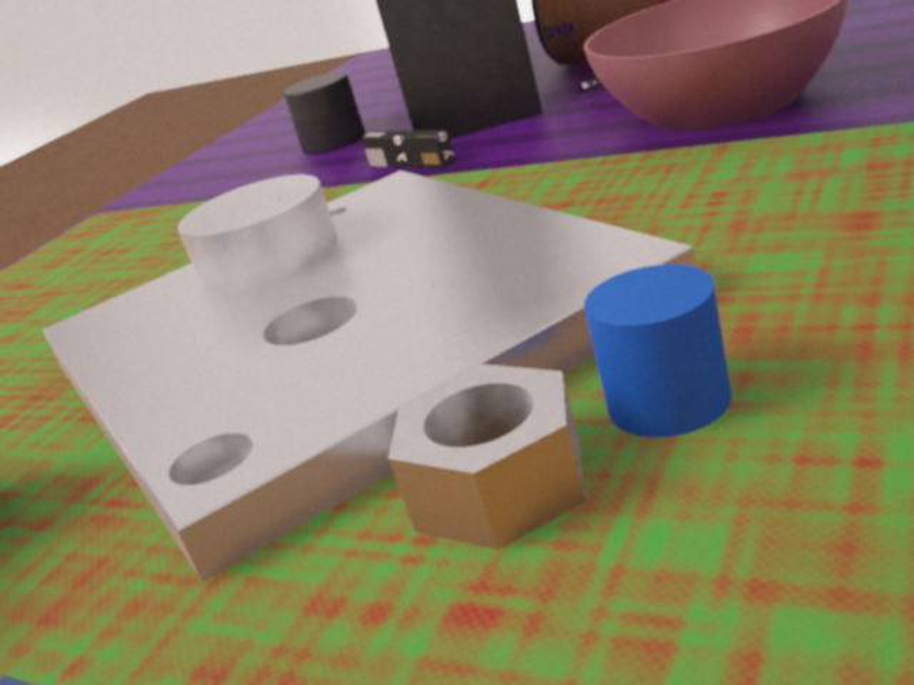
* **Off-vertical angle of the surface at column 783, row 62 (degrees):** 24
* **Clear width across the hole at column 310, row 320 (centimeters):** 3.0
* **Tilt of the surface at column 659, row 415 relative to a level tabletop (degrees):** 90
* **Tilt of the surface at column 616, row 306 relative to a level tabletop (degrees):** 0
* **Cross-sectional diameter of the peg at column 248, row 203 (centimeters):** 5.3
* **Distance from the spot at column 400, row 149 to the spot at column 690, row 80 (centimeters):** 14.8
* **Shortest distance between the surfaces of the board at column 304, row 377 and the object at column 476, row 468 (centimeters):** 0.7
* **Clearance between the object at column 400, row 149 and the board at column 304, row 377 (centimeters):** 4.1
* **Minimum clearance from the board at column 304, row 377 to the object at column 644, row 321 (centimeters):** 1.9
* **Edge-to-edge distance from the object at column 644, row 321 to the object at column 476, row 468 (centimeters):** 1.0
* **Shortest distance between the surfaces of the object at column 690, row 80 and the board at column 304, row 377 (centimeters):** 8.3
